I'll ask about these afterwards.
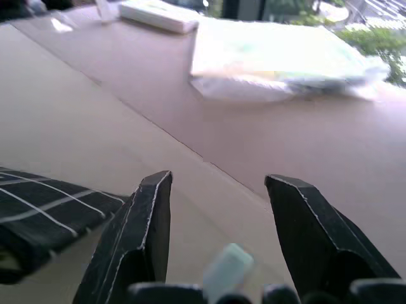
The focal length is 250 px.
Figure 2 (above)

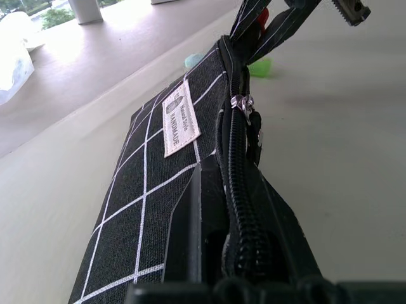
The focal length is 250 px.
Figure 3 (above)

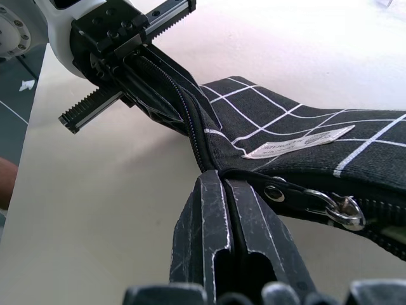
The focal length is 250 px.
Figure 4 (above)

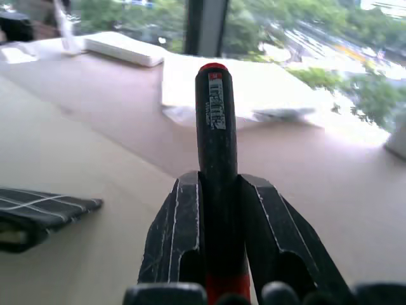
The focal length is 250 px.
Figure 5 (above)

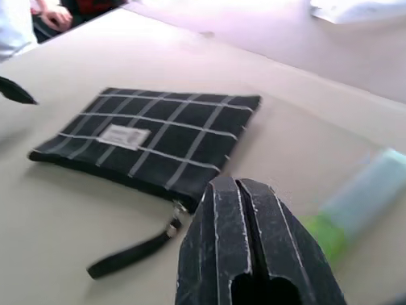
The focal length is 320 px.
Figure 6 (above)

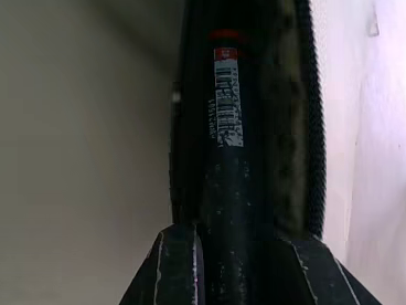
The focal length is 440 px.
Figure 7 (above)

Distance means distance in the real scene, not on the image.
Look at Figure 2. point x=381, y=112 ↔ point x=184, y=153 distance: 344 millimeters.
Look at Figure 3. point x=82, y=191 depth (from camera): 203 millimeters.
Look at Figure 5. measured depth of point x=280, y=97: 463 millimeters.
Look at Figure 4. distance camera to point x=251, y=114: 192 millimeters.
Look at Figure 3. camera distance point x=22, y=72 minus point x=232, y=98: 279 millimeters.
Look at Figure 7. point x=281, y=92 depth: 115 millimeters.
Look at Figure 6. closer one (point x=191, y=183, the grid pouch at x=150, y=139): Point x=191, y=183.
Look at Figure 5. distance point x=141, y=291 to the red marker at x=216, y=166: 53 millimeters.
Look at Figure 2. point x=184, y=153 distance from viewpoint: 319 millimeters.
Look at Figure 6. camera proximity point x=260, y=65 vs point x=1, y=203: Point x=1, y=203.
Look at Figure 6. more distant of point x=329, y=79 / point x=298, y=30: Point x=298, y=30.
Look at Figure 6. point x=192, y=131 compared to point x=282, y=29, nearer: Point x=192, y=131.
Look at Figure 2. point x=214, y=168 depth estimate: 302 millimeters.
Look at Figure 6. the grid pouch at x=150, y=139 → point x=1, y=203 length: 162 millimeters.
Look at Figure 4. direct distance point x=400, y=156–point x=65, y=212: 215 millimeters.
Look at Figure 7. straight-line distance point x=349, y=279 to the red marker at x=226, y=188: 37 millimeters.
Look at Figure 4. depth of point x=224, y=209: 67 millimeters.
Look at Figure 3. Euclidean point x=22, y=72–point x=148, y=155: 364 millimeters.
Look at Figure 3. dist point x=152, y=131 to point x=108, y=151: 81 millimeters.
